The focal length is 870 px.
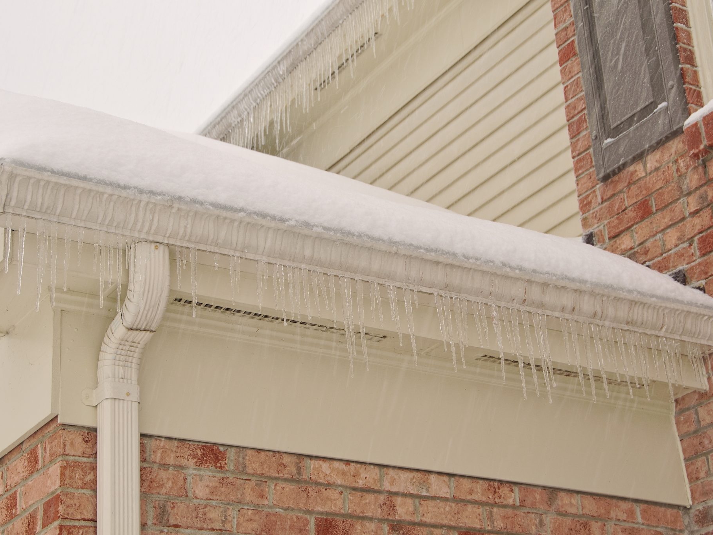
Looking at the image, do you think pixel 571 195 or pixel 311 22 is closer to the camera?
pixel 571 195

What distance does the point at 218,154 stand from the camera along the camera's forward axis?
99.6 inches

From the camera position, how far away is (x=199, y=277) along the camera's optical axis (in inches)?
93.2

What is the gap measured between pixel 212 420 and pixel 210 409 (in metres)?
0.03

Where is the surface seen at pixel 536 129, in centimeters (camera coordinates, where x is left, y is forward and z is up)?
(-92, 445, 70)

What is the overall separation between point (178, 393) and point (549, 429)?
1403 mm

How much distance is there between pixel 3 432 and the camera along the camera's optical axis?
253cm

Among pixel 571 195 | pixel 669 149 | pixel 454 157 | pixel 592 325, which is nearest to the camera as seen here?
pixel 592 325

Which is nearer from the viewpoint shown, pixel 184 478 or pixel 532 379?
pixel 184 478

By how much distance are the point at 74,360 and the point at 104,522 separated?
44 centimetres

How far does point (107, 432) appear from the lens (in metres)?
2.23

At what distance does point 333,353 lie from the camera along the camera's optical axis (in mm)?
2763

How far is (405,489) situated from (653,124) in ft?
6.12

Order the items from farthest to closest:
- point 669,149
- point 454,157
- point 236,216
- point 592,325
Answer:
point 454,157
point 669,149
point 592,325
point 236,216

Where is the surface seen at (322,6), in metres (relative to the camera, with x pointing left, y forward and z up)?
(0.20, 5.17, 1.54)

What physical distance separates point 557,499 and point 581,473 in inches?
5.6

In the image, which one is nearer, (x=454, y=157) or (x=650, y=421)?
(x=650, y=421)

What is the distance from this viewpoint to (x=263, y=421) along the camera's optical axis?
2.57 meters

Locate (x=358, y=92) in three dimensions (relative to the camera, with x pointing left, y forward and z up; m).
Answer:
(-0.02, 5.68, 1.14)

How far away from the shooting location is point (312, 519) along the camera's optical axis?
256 centimetres

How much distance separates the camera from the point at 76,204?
2.04 metres

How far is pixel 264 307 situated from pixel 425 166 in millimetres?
2843

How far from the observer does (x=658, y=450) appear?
3.35 metres
